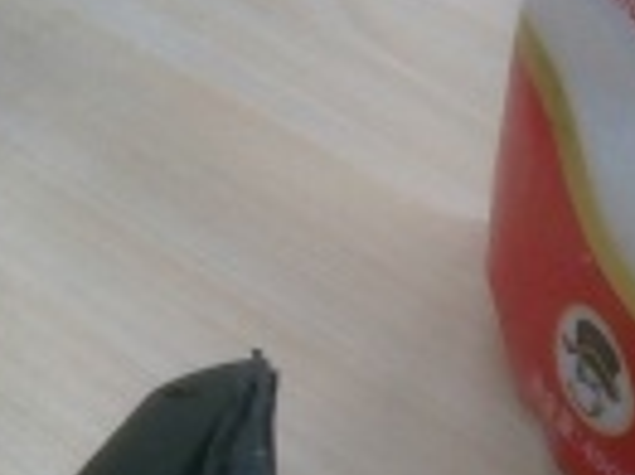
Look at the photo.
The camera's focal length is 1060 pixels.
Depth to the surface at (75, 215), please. It's roughly 25.4 centimetres from the lens.
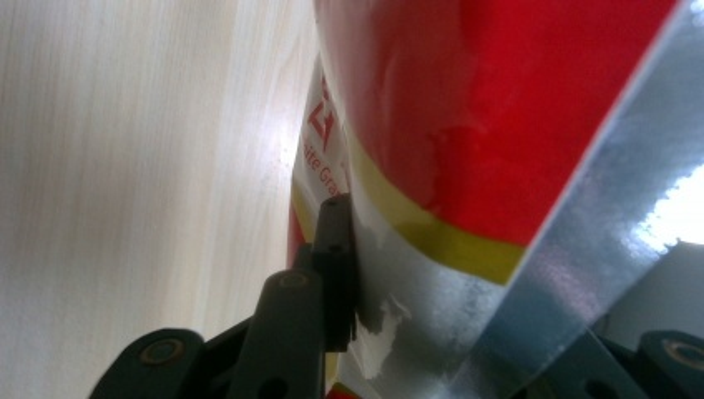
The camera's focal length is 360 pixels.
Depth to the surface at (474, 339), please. It's roughly 6.1 centimetres from the lens.
